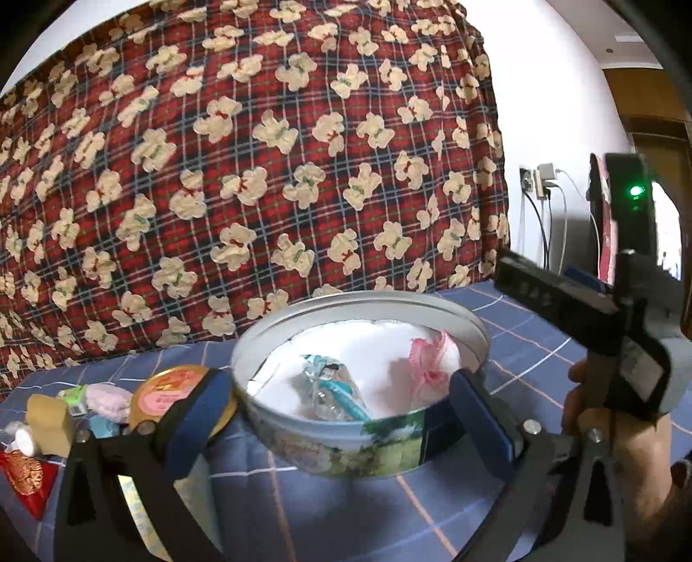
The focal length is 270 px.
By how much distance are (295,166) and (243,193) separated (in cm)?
9.2

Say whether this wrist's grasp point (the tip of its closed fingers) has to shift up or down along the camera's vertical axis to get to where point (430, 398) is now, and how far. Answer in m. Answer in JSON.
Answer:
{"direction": "down", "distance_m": 0.048}

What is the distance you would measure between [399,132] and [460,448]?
1.655 feet

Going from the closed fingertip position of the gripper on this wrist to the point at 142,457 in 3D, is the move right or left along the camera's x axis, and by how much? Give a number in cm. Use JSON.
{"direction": "left", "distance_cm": 5.6}

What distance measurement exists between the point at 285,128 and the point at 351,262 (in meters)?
0.262

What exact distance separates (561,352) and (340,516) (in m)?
0.338

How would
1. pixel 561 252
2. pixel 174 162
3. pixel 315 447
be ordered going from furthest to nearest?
pixel 561 252, pixel 174 162, pixel 315 447

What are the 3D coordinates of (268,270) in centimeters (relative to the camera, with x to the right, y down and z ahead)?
(-11.6, -4.2, 42.5)

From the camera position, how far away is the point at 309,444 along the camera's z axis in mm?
160

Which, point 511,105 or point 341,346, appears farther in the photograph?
point 511,105

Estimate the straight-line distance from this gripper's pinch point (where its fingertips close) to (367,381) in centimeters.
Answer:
16.4

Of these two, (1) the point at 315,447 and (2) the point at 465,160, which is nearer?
(1) the point at 315,447

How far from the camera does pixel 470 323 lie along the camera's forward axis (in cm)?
27.5

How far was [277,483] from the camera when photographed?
165 mm

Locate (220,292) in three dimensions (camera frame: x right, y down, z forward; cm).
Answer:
(-19.3, -0.6, 40.2)

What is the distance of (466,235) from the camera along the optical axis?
0.536 metres

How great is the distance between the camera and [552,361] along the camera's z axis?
25.2 centimetres

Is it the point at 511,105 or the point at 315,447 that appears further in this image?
the point at 511,105

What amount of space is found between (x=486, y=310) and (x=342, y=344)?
27.7 centimetres

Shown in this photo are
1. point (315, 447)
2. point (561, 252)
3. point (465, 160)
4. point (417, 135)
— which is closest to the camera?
point (315, 447)

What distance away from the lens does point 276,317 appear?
345 millimetres

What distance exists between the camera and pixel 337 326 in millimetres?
401

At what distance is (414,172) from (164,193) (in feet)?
1.434

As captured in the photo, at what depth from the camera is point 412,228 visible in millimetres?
483

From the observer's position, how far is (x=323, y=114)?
372 mm

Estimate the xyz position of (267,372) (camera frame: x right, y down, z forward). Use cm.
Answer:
(-8.8, 9.6, 31.1)

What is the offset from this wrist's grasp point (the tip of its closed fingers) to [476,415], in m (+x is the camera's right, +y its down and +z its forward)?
(0.052, 0.010, -0.049)
